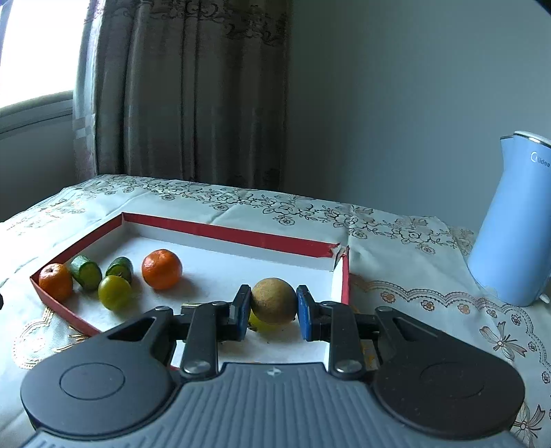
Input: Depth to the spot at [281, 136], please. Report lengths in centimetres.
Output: 119.6 centimeters
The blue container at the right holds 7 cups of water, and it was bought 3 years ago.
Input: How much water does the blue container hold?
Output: 7 cups
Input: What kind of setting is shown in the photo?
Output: It is an indoor room with a table, a dark curtain and a plain wall.
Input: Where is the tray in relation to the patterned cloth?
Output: The tray is on top of the patterned cloth.
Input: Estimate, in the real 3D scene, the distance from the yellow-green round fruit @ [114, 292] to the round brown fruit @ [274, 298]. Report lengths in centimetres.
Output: 17.3 centimeters
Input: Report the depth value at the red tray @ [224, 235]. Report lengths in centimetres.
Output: 31.8 centimeters
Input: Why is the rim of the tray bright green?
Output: It isn't green; the rim is red.
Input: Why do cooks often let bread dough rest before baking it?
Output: Resting gives the yeast time to make gas, so the dough rises and the bread turns out lighter.
